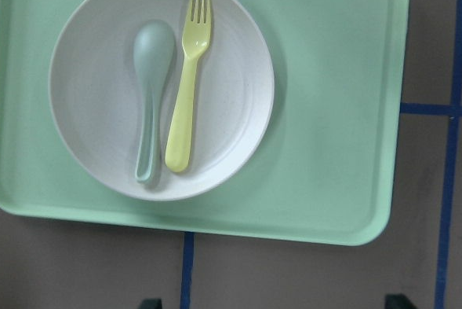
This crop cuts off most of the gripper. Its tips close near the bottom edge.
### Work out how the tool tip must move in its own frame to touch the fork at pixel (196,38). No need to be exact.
Left 0.06 metres, then up 0.16 metres, then forward 0.19 metres.

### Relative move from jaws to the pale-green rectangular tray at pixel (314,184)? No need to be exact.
Right 0.05 metres, then up 0.03 metres, then forward 0.19 metres.

